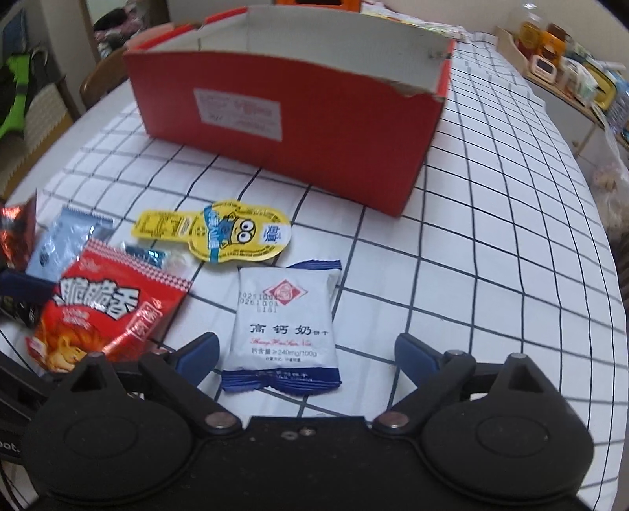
Between the white grid-pattern cloth at pixel [491, 275] and the spot at [354, 411], the one more in the foreground is the spot at [354, 411].
Judging by eye, the grey-blue packet at pixel [63, 244] is 170 millimeters from the camera.
The estimated distance from the grey-blue packet at pixel [63, 244] to the open red box at pixel [291, 126] is 198 millimeters.
distance from the yellow Minion jelly pack at pixel [224, 232] to the white biscuit packet at pixel [285, 326] is roughly 82 millimeters
From the viewpoint of this photo, the yellow Minion jelly pack at pixel [224, 232] is 194 millimeters away.
The distance of the spot at [445, 423] from the spot at [408, 121] is about 149 millimeters.
Judging by eye, the open red box at pixel [291, 126] is 184 millimeters from the camera.
